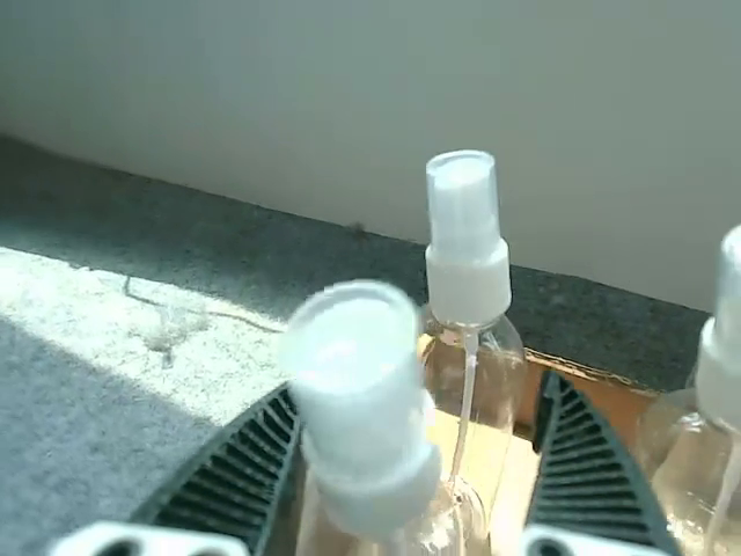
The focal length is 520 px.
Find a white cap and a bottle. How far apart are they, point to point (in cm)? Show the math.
White cap: pixel (467, 254), depth ≈ 13.1 cm
Bottle: pixel (471, 350), depth ≈ 14.7 cm
Offset in the image plane ≈ 2.7 cm
Depth offset = 14.7 − 13.1 = 1.6 cm
Straight-line distance = √(offset in the image plane² + depth offset²) = √(2.7² + 1.6²) = 3.1 cm
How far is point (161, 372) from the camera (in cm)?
26.9
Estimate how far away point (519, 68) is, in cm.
30.5
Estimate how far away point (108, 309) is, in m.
0.314
